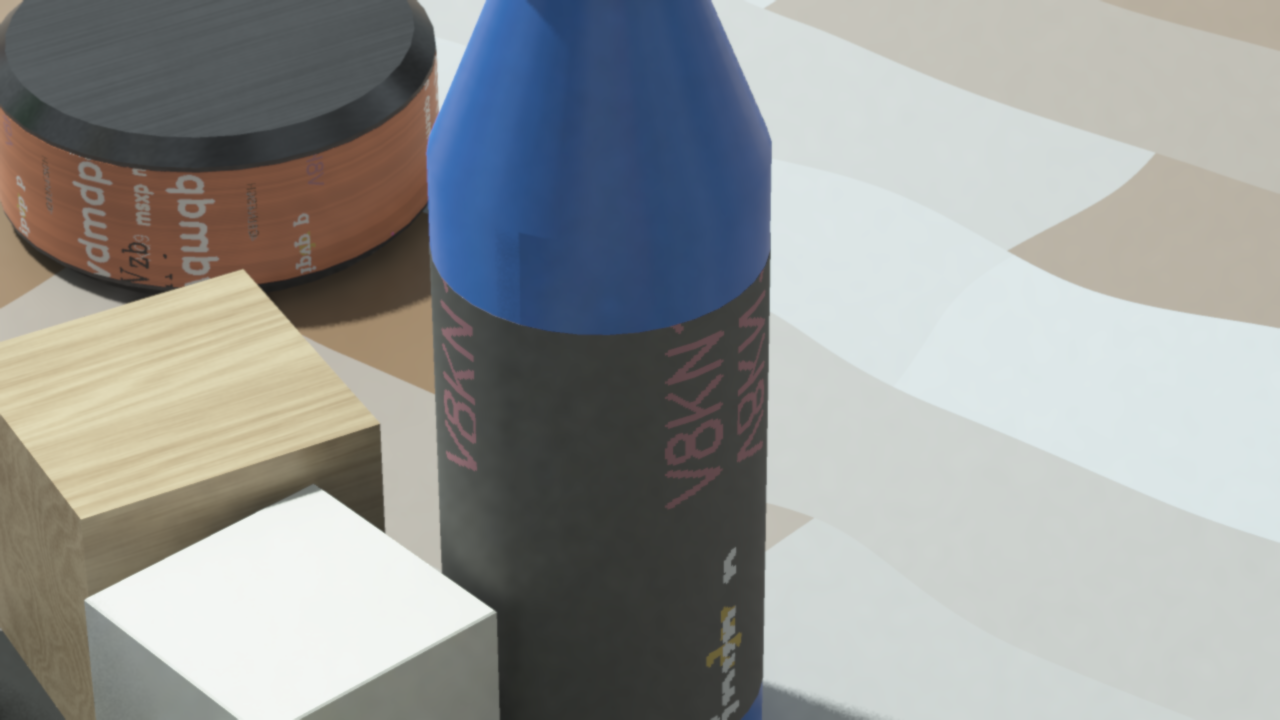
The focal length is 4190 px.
**What is the depth value of the can at (214, 135)? Report lengths in cm. Tell me briefly.**
Approximately 75.8 cm.

**Which of the spot at (1205, 297) or the spot at (659, 441) is the shorter distance from the camera? Tell me briefly.**
The spot at (659, 441) sits closer.

**depth check: the spot at (314, 19) beyond the spot at (678, 480)? True or false?**
true

**What's the distance to the spot at (142, 85) from the camera position? Report lengths in cm. Tell me briefly.**
It's about 77.3 cm away.

